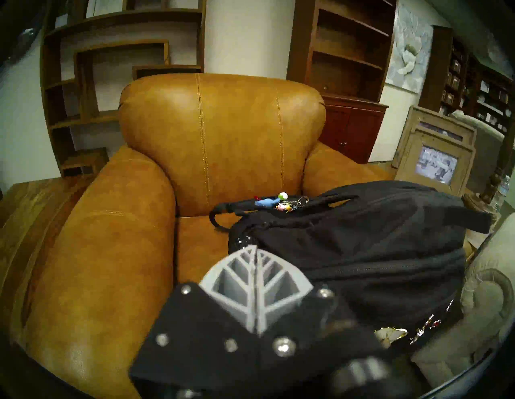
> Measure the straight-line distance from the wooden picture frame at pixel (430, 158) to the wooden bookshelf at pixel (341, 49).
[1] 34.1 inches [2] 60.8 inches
2
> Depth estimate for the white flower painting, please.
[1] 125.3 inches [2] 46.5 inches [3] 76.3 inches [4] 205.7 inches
3
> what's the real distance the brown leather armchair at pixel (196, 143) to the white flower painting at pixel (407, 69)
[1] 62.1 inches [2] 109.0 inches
2
